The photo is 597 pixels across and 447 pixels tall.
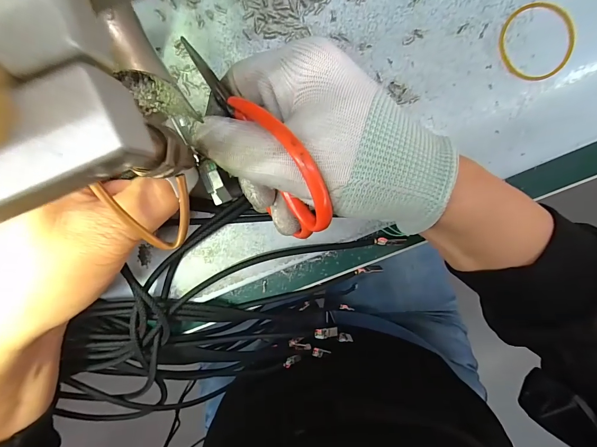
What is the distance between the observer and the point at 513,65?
0.204 metres

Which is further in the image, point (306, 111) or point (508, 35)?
point (508, 35)

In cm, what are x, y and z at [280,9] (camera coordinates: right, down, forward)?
(-1.1, -13.3, 20.2)

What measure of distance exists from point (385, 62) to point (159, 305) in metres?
0.208

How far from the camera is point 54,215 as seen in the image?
5.44 inches

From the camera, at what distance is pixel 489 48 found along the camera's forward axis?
0.204 metres

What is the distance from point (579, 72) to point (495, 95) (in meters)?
0.056

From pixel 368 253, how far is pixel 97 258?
16.5 centimetres

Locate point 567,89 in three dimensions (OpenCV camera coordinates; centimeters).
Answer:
(17.3, -8.6, 20.7)

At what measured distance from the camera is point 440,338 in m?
0.423

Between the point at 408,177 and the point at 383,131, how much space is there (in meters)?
0.022

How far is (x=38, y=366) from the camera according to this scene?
0.176 m

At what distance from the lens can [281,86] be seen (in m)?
0.147

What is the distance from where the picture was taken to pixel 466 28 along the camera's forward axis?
20.3cm

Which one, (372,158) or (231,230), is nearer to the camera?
(372,158)

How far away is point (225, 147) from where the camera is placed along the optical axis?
0.145m

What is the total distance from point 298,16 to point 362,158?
127 mm

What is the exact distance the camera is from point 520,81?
205 millimetres

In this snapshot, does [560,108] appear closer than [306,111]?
No

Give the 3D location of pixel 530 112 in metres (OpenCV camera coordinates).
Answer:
(0.148, -0.071, 0.207)

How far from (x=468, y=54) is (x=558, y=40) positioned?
5.7 cm
